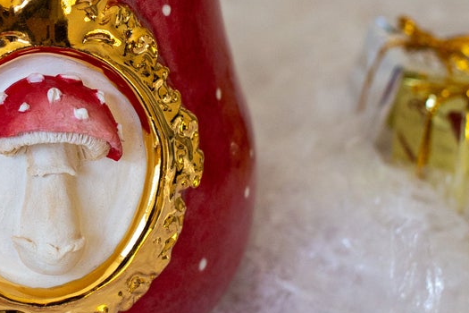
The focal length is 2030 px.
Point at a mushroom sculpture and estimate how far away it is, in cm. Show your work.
Location: (50, 158)
Edge pixels: (50, 75), (50, 273)
Apparent size = 273 - 75 = 198 px
Physical size ~ 3.3 cm
Depth = focal length * physical size / apparent size = 2030 * 3.3 / 198 = 33.8 cm
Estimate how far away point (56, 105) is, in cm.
34.0
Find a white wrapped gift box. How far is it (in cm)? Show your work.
Location: (389, 73)
Edge pixels: (369, 132), (402, 33)
Apparent size = sqrt((402 - 369)**2 + (132 - 33)**2) = 104 px
Physical size ~ 2.3 cm
Depth = focal length * physical size / apparent size = 2030 * 2.3 / 104 = 44.9 cm
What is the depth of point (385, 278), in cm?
40.1
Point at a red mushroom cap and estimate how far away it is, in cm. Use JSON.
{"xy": [52, 114], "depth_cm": 33.9}
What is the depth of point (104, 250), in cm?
35.4
